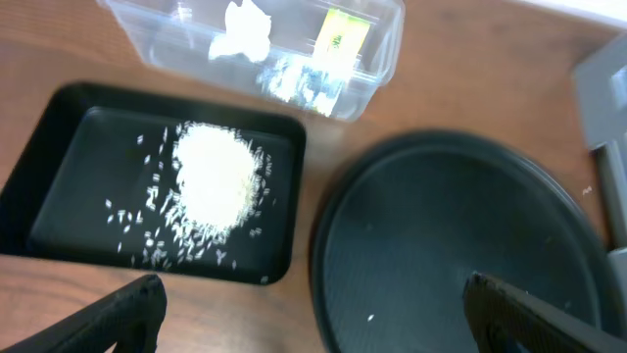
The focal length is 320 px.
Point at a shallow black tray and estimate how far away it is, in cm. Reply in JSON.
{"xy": [81, 168], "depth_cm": 34.3}
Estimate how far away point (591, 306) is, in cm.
37.2
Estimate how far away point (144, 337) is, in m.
0.085
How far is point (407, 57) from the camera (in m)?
0.479
